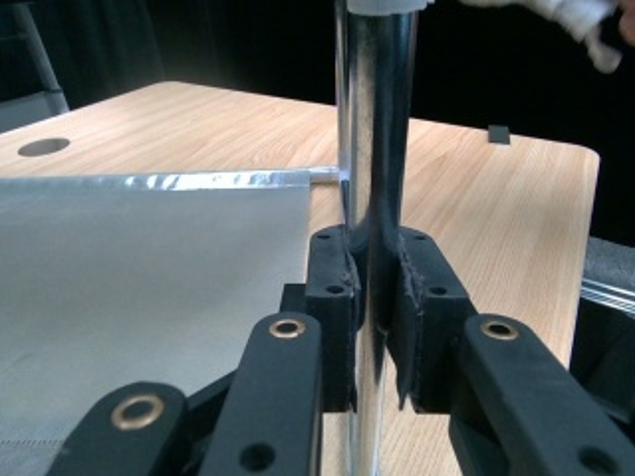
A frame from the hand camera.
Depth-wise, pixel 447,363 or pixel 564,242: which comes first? pixel 447,363
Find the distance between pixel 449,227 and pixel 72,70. 206 cm
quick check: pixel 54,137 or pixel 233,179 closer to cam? pixel 233,179
